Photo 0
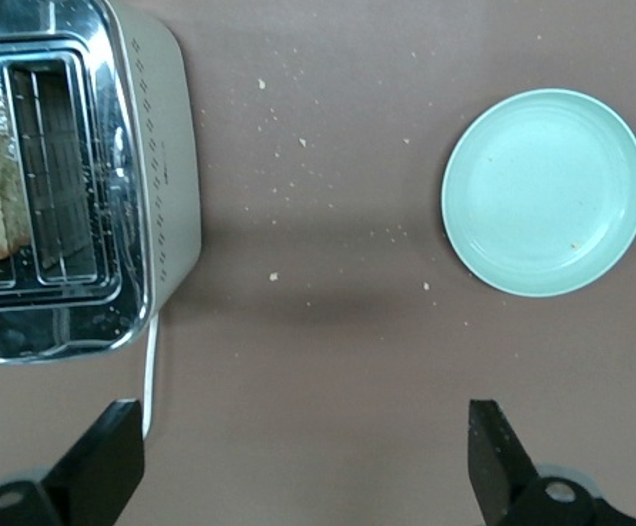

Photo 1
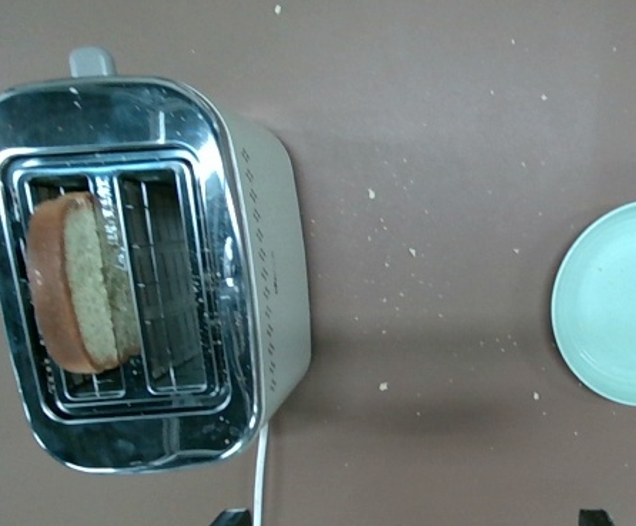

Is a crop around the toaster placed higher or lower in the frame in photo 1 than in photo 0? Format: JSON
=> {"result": "lower"}
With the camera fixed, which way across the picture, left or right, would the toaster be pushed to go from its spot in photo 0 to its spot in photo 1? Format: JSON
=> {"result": "right"}
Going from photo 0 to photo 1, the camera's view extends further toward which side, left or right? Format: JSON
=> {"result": "left"}
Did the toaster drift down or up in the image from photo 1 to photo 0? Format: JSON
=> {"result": "up"}
